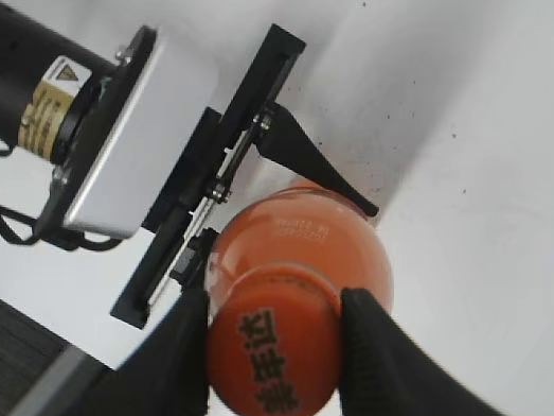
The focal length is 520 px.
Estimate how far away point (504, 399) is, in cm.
33.2
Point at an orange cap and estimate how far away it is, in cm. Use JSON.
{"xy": [273, 346], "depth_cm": 10.2}
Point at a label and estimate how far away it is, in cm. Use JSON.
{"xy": [66, 75], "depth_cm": 21.4}
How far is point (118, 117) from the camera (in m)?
0.158
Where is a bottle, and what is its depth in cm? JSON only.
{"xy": [292, 364], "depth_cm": 10.2}
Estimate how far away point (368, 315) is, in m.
0.102
